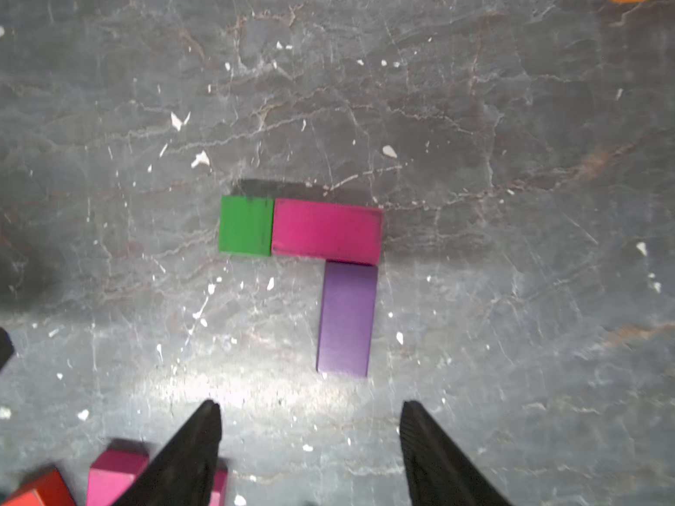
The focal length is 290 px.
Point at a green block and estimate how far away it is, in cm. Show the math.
Location: (245, 212)
Endpoints: (220, 224), (272, 227)
Apparent size = √((272 − 220)² + (227 − 224)²) = 52 px
Actual size ≈ 2.8 cm
Distance = focal length × actual size ÷ apparent size = 290 × 2.8 ÷ 52 = 15.6 cm
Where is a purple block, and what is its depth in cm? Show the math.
Location: (349, 296)
Endpoints: (341, 373), (352, 264)
Apparent size = √((352 − 341)² + (373 − 264)²) = 110 px
Actual size ≈ 5.8 cm
Distance = focal length × actual size ÷ apparent size = 290 × 5.8 ÷ 110 = 15.3 cm
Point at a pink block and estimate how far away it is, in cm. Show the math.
Location: (334, 232)
Endpoints: (273, 225), (381, 237)
Apparent size = √((381 − 273)² + (237 − 225)²) = 109 px
Actual size ≈ 6.0 cm
Distance = focal length × actual size ÷ apparent size = 290 × 6.0 ÷ 109 = 16.0 cm
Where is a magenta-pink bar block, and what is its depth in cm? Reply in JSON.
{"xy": [224, 475], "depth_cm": 18.4}
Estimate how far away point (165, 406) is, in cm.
18.3
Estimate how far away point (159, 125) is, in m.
0.170
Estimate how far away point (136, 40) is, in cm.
16.6
